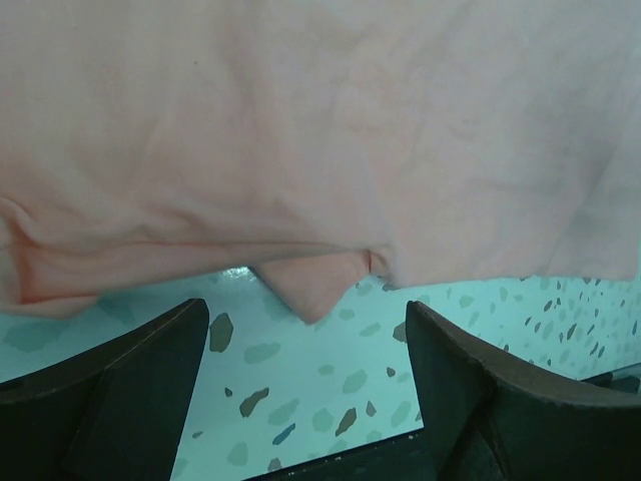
### Do you need to move left to be aligned with the pink cloth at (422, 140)? Return a boolean.
False

### would 6 cm of forward travel leave the gripper short of the pink cloth
Return a boolean.
True

